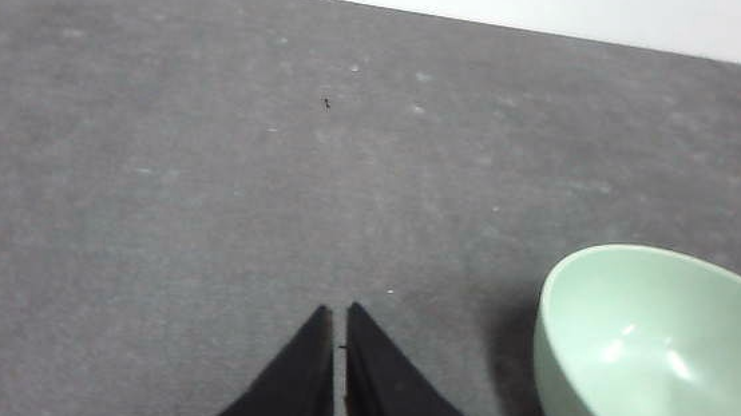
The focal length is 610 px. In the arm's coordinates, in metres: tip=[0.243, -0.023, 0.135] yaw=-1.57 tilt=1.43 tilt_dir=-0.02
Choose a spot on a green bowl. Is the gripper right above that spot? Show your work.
Green bowl: pixel (652, 369)
Where the gripper would land: below the image
Error right in the image ≈ 0.162 m
Error up in the image ≈ 0.110 m
Image right, in the arm's axes = (cos(yaw), sin(yaw)) = (cos(-1.57), sin(-1.57)) = (0.001, -1.000)
Image up, in the arm's axes = (-sin(yaw), cos(yaw)) = (1.000, 0.001)
Move = error right * image right + error up * image up = 0.162 * (0.001, -1.000) + 0.110 * (1.000, 0.001) = (0.110, -0.162) m
Goal = tip + move = (0.243, -0.023) + (0.110, -0.162) = (0.353, -0.185) m
Distance to move = sqrt(0.110^2 + (-0.162)^2) = 0.196 m
Lined up (within 0.02 m)? 0.196 >= 0.02, so no
